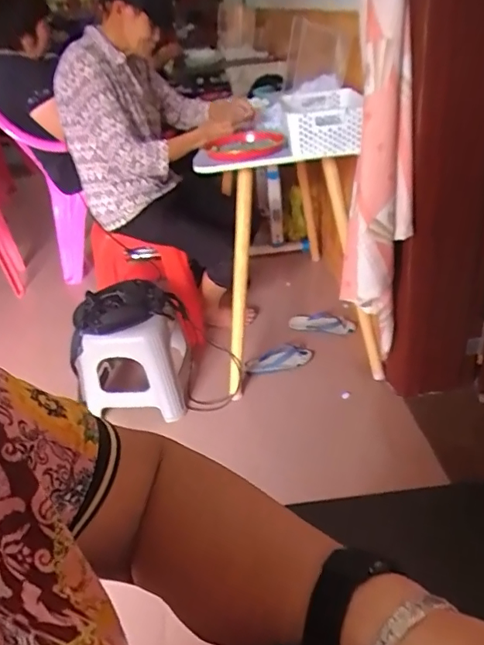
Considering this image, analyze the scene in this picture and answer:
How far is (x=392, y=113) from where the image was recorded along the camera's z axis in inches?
44.04

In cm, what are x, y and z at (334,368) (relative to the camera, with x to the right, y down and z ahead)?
(31.4, 15.6, 175.1)

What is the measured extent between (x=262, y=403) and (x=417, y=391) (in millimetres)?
497

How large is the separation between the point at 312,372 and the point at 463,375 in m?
0.472

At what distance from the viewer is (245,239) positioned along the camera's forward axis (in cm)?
150.7

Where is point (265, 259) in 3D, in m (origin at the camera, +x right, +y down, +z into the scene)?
(0.111, -0.303, 2.457)

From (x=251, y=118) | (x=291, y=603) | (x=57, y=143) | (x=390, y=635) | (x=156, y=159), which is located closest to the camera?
(x=390, y=635)

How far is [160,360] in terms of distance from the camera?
150.3 centimetres

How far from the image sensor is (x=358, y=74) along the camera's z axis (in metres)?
1.252

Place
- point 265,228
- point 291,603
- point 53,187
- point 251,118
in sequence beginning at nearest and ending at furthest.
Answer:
point 291,603
point 251,118
point 53,187
point 265,228

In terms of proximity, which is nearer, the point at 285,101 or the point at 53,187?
the point at 285,101

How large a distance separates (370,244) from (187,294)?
2.724ft

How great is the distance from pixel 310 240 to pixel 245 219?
3.302 ft

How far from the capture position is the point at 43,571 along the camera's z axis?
0.825ft

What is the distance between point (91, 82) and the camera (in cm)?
133.7

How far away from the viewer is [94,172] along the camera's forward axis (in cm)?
154.4

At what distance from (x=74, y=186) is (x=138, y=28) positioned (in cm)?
83.0

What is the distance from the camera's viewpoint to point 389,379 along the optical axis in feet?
5.401

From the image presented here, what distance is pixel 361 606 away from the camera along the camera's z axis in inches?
8.76

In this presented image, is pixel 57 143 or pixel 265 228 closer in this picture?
pixel 57 143

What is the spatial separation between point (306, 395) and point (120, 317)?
2.118ft

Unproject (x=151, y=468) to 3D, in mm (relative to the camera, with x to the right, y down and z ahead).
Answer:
(-58, 93, 330)

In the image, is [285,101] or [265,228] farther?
[265,228]
